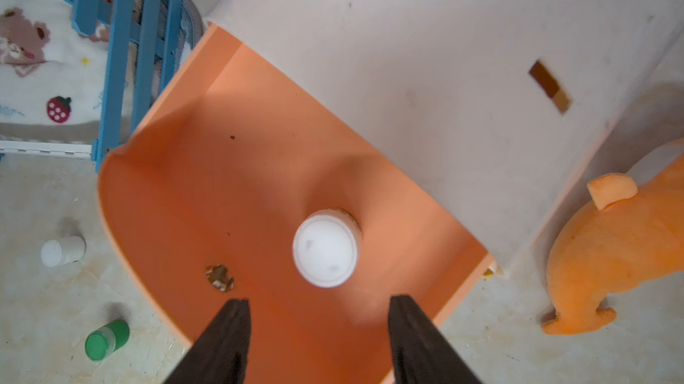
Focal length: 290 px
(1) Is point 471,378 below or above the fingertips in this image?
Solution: below
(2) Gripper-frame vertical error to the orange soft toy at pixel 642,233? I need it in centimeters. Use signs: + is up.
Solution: -7.4
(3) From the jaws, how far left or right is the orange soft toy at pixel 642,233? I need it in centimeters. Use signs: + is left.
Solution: -27.5
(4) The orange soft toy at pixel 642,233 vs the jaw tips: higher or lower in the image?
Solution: higher
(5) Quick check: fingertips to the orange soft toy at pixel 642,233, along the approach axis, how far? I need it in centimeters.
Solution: 12.9
